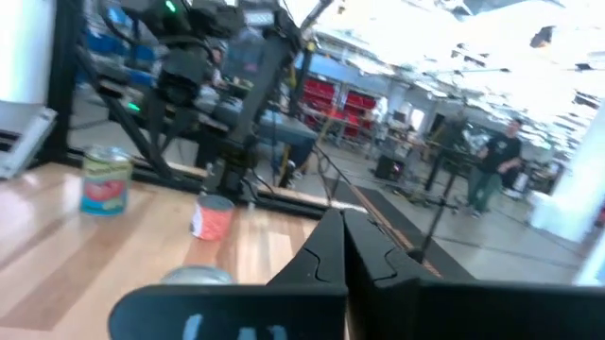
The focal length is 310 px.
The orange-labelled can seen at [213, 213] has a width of 61mm.
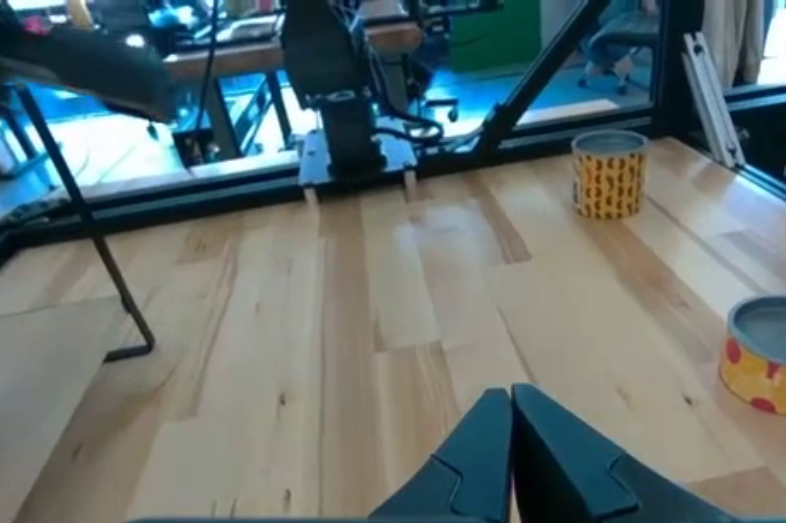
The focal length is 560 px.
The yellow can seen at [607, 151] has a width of 58mm.
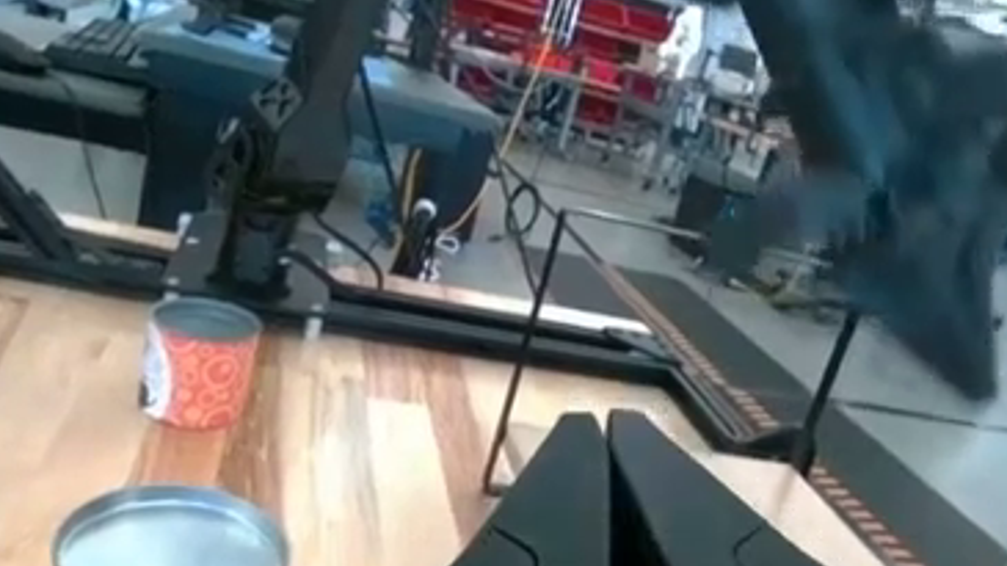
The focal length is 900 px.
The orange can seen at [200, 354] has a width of 62mm.
